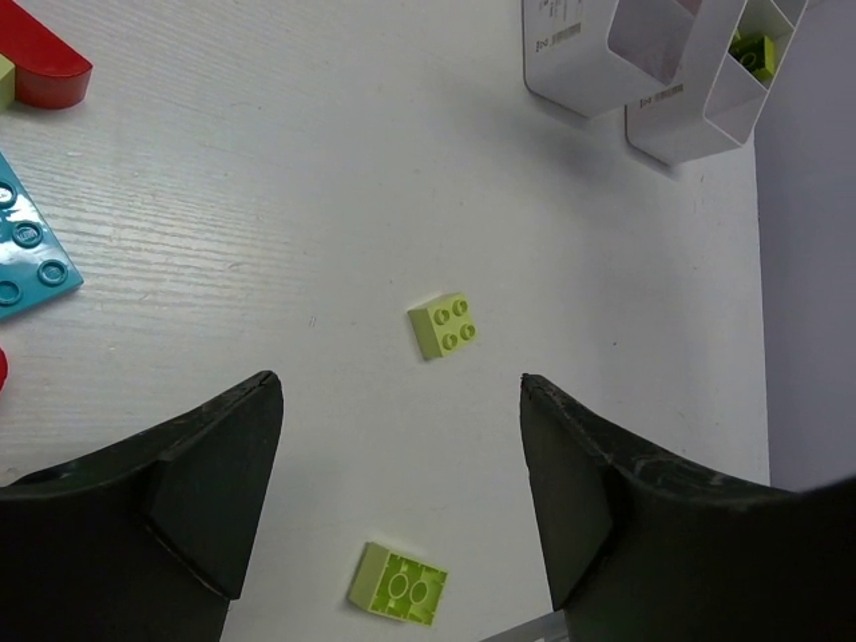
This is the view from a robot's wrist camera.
Q: Which way across the photo must the red lego near [51, 74] be dragged so that it reaches the yellow lego near [444, 328]? Pick right or left.
(A) left
(B) right
A: (B)
Q: Is the red lego near [51, 74] supposed to come closer to the camera or go farther from the camera to get to the yellow lego near [444, 328]?
(A) farther
(B) closer
A: (A)
Q: The direction from the red lego near [51, 74] to the yellow lego near [444, 328] in the image: down or up?
(A) down
(B) up
A: (A)
